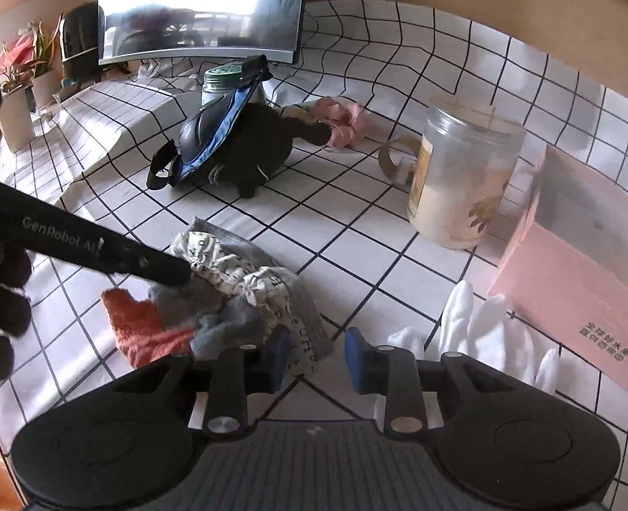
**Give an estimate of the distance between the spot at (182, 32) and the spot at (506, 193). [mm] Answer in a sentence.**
The vector from the spot at (182, 32) to the spot at (506, 193) has a length of 536 mm.

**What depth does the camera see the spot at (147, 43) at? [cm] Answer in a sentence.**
The distance from the camera to the spot at (147, 43) is 43.8 cm.

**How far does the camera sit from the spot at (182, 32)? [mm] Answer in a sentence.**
The spot at (182, 32) sits 375 mm from the camera.

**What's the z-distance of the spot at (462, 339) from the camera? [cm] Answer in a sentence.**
The distance from the camera to the spot at (462, 339) is 16.8 cm.

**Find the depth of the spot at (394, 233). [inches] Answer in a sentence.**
Seen from the camera, the spot at (394, 233) lies at a depth of 9.3 in.

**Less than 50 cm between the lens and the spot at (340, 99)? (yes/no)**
yes

